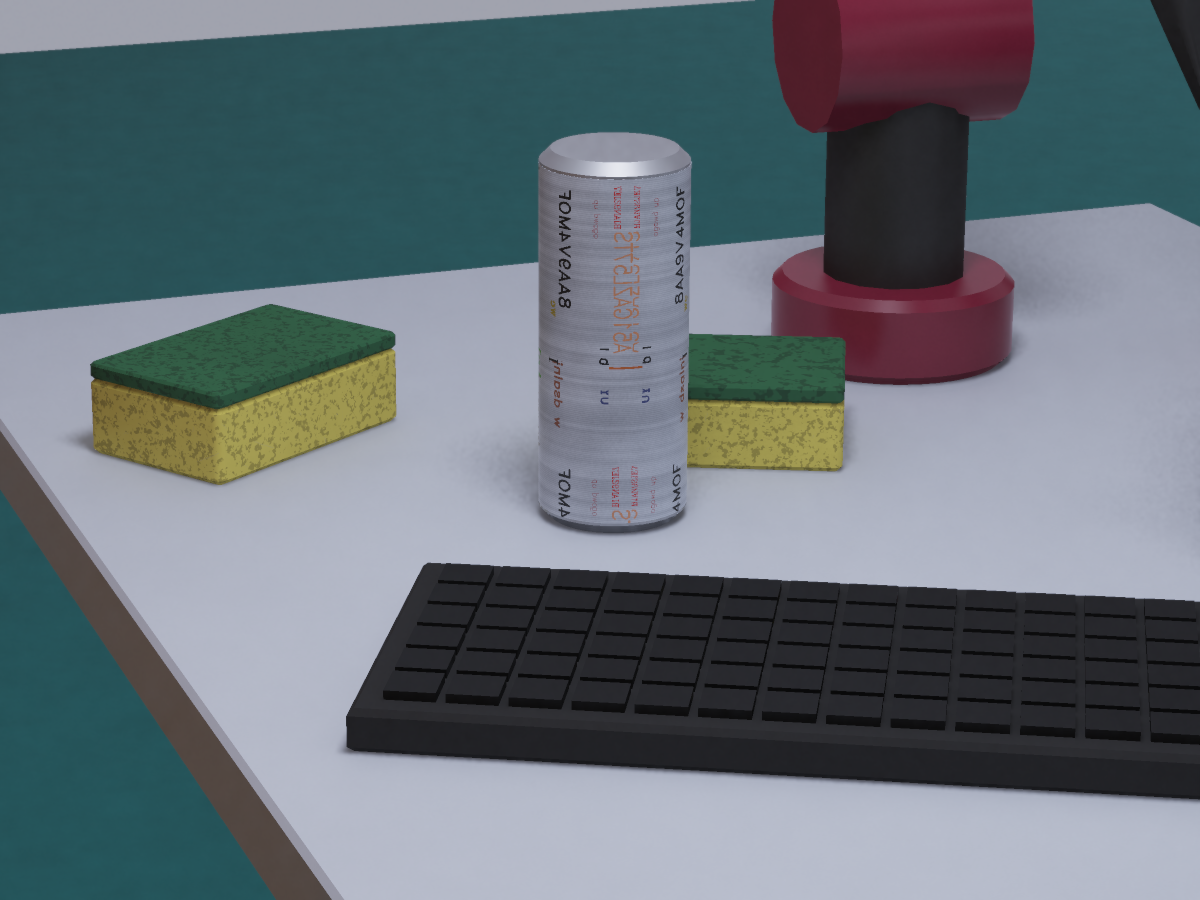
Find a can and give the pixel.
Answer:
[613,330]

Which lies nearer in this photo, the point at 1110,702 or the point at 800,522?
the point at 1110,702

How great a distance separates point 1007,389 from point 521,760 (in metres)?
0.415

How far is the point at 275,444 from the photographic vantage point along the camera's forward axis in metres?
1.290

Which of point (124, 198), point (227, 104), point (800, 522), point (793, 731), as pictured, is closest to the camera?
point (793, 731)

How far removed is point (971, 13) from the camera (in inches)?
53.67

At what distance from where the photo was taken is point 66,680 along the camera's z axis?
3063mm

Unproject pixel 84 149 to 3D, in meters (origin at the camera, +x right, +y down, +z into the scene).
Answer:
(-0.733, -0.427, 4.946)

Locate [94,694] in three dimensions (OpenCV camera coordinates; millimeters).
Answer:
(-441, 213, 3033)

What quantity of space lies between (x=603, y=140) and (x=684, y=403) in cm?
9.7

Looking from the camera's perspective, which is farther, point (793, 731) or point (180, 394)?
point (180, 394)

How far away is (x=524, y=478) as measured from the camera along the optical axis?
4.205 feet

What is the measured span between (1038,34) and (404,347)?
4429mm

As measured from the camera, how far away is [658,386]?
1.210 meters

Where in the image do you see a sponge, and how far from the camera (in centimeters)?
(243, 392), 127.0 centimeters

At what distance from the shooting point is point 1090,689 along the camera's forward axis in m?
1.047

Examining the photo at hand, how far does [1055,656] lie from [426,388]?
38.7cm

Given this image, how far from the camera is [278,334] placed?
1.332m

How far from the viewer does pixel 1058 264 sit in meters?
1.567
